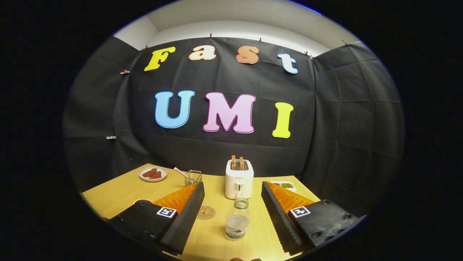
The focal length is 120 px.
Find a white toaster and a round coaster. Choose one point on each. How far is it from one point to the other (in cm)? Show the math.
White toaster: pixel (238, 178), depth ≈ 43.1 cm
Round coaster: pixel (206, 213), depth ≈ 31.7 cm
Offset across the image ≈ 16.5 cm
Depth offset = 43.1 - 31.7 = 11.4 cm
Total distance = √(offset across the image² + depth offset²) = √(16.5² + 11.4²) = 20.1 cm
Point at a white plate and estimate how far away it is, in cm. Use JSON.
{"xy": [147, 169], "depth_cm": 60.6}
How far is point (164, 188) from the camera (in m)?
0.466
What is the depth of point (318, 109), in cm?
76.6
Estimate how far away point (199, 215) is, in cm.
29.7
